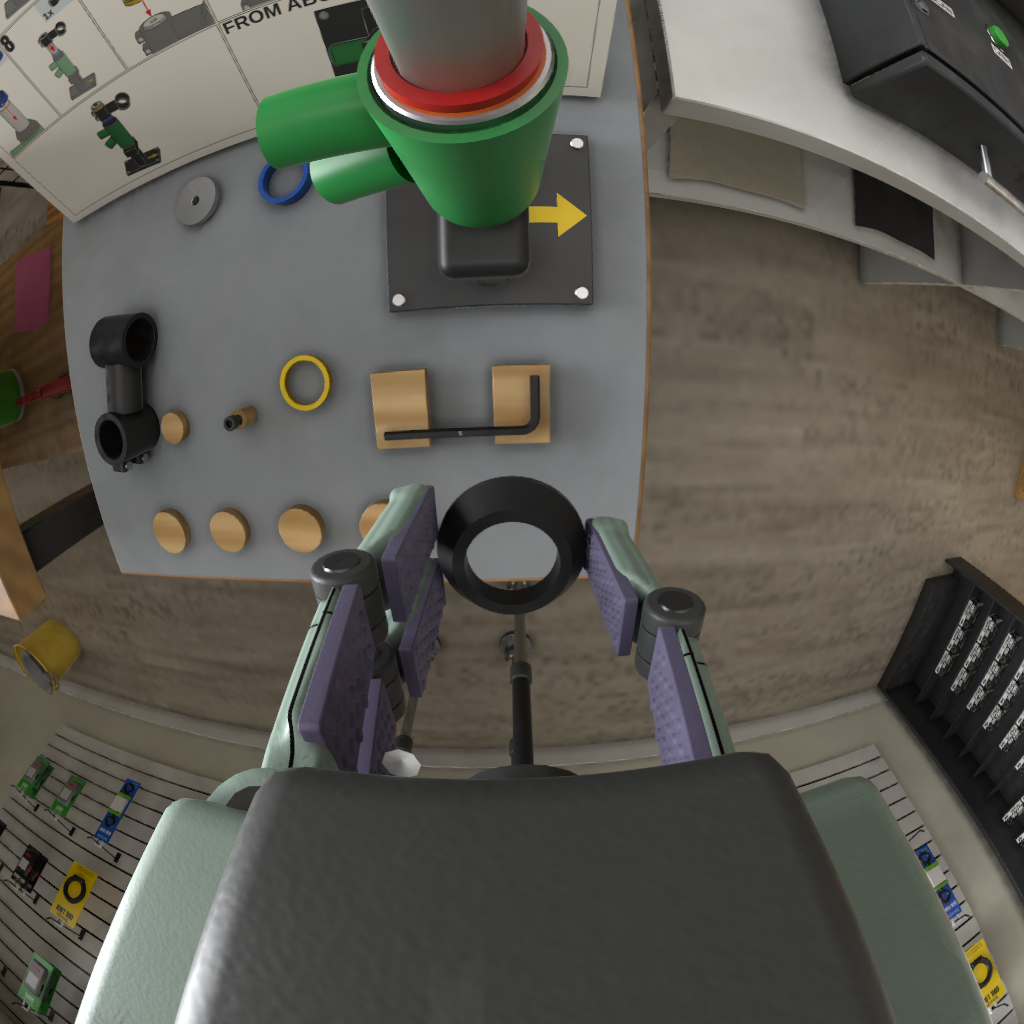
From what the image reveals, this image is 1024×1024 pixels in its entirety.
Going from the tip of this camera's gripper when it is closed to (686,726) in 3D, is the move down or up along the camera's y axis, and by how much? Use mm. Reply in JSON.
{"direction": "down", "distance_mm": 18}

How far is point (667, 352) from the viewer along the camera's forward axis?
3.248ft

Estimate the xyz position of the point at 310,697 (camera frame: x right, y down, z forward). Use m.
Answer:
(-0.029, 0.027, 0.056)

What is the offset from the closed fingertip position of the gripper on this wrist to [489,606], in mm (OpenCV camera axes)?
(-8, 13, 11)

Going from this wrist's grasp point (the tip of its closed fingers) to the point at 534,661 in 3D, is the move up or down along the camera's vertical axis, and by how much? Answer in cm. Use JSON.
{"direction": "down", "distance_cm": 44.9}

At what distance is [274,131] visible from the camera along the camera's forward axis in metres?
0.08

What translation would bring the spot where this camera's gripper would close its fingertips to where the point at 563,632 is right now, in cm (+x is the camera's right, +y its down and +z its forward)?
(15.4, 34.3, 117.3)

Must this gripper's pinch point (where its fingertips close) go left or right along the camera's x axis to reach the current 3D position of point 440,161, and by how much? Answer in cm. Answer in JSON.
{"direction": "left", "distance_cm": 1.8}

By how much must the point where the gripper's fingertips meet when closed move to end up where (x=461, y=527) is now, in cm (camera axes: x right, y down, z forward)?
(-1.5, -1.3, 0.1)

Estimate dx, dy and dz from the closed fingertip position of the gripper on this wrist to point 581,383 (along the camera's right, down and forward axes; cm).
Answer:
(4.3, -9.7, 13.6)

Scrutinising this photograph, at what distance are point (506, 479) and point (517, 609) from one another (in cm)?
4.2

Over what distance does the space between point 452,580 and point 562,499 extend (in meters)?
0.04

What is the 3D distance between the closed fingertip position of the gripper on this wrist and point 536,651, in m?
1.27

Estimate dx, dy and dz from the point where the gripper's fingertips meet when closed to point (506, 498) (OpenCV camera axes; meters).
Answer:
(-0.002, -0.022, 0.000)

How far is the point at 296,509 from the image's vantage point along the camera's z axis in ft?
0.94

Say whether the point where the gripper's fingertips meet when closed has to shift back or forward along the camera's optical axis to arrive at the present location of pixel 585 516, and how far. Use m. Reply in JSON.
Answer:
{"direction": "forward", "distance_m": 0.171}

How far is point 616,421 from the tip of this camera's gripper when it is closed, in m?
0.18

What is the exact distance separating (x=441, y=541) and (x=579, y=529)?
0.04m

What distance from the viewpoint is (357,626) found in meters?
0.08

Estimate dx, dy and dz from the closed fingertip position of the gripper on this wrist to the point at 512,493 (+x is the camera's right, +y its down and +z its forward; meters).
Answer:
(0.000, -0.023, 0.001)
